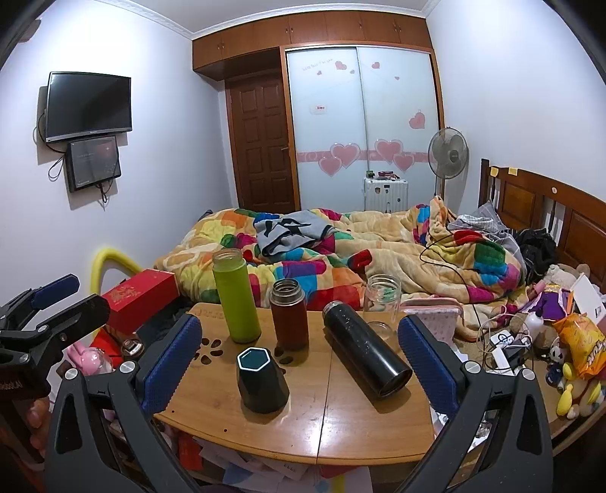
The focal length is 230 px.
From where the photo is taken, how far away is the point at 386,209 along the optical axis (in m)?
1.806

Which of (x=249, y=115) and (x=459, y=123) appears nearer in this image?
(x=459, y=123)

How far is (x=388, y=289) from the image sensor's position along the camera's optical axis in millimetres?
377

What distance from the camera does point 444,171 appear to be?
151.9cm

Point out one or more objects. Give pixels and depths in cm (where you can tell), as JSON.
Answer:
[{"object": "black flask", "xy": [366, 353], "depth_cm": 31.6}, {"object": "clear glass jar", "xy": [383, 303]}]

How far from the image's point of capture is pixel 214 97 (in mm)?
2408

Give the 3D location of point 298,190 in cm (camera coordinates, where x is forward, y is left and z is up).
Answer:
(232.4, -0.7, 62.0)

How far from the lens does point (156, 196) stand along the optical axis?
1621mm

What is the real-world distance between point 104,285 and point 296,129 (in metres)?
2.115

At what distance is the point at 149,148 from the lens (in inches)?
57.55

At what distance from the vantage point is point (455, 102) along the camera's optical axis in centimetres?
141.1

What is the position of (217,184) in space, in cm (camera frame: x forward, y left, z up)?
(267.6, 99.1, 82.0)

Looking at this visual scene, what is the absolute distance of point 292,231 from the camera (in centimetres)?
99.8

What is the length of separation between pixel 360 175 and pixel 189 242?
173.8 centimetres

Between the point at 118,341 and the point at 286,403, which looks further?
the point at 118,341

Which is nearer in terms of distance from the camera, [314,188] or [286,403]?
[286,403]

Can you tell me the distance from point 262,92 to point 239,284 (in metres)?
2.936

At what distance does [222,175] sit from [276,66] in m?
1.587
